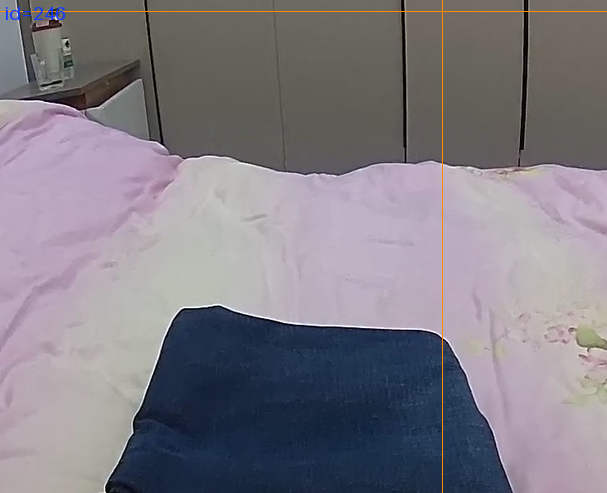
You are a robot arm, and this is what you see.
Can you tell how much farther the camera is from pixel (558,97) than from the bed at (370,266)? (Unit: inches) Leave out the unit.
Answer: 55
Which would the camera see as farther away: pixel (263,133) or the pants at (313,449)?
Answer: pixel (263,133)
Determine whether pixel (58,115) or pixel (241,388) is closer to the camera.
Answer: pixel (241,388)
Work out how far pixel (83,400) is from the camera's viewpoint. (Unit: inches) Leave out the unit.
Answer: 20
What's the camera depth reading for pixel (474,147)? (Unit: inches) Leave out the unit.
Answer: 88
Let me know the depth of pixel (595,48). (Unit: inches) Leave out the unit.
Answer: 82
